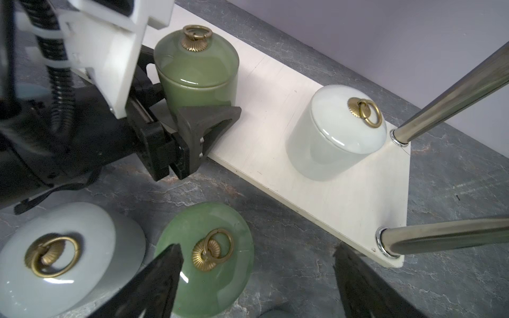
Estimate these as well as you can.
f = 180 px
### Looking at this image, which object is closer to the gripper's fingertips: the green canister at <195, 57> or the teal cylinder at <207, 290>?
(A) the green canister
(B) the teal cylinder
B

### Looking at this image, would you say the white canister at <340, 130> sits more than 5 centimeters from the gripper's fingertips in a direct line?
(A) Yes
(B) No
A

